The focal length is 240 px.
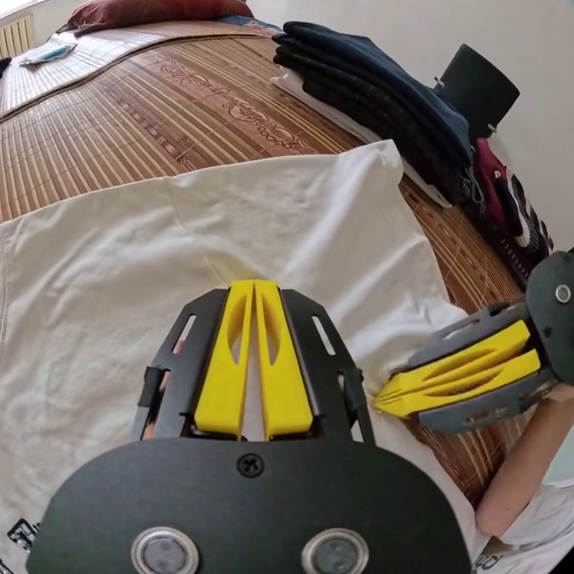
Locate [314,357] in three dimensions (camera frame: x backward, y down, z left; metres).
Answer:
(-0.086, 0.025, -0.010)

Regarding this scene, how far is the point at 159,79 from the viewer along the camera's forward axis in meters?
0.283

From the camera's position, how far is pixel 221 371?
7.7 cm

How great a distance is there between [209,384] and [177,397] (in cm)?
1.1

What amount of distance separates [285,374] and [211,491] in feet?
0.147

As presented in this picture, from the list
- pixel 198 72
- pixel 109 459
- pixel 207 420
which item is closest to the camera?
pixel 109 459

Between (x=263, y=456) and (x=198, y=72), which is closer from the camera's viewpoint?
(x=263, y=456)

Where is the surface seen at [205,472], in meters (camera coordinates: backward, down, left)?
(-0.043, 0.042, 0.017)

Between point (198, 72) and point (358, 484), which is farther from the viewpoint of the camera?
point (198, 72)

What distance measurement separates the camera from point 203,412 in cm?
6.3

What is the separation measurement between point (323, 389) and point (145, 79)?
509 millimetres

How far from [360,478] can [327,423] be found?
0.021 metres

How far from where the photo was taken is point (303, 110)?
34.7 centimetres

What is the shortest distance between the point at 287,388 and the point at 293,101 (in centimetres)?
45.0

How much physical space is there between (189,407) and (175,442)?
0.054 ft

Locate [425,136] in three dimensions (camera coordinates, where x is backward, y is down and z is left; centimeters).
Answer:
(-30.5, -22.9, -22.5)

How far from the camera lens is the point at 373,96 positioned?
292 millimetres

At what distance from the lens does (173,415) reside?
5.9 centimetres

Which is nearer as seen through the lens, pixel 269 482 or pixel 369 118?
pixel 269 482

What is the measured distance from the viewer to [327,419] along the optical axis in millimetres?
66

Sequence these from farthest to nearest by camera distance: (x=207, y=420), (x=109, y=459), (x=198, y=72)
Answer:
(x=198, y=72), (x=207, y=420), (x=109, y=459)

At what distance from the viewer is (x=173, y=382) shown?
0.225 feet

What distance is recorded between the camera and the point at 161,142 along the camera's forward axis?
0.240m
